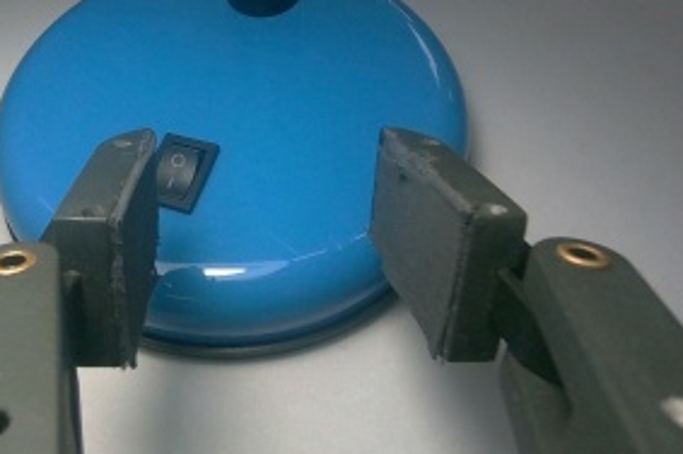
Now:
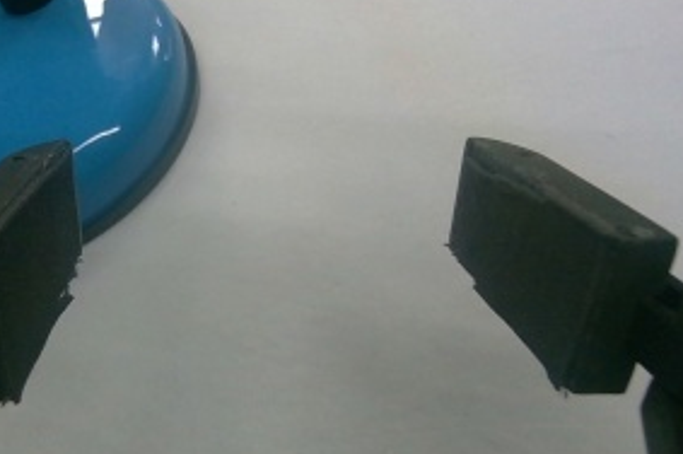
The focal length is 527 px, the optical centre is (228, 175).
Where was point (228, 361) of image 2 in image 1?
out of view
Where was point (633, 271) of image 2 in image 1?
on the gripper
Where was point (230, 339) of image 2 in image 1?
out of view
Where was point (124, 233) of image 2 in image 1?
[384, 327]
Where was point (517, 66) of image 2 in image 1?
out of view
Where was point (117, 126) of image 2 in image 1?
hidden
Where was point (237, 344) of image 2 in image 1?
out of view
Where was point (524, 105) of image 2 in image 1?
out of view
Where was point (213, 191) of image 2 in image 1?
hidden
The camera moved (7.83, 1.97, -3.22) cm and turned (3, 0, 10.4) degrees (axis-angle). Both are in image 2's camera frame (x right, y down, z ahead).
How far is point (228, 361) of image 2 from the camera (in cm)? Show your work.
Same point in image 1: out of view, so can't triangulate
Estimated depth ≈ 13.5 cm
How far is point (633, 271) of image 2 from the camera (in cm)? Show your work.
Same point in image 1: it moves with the camera, so can't triangulate
Estimated depth ≈ 6.8 cm
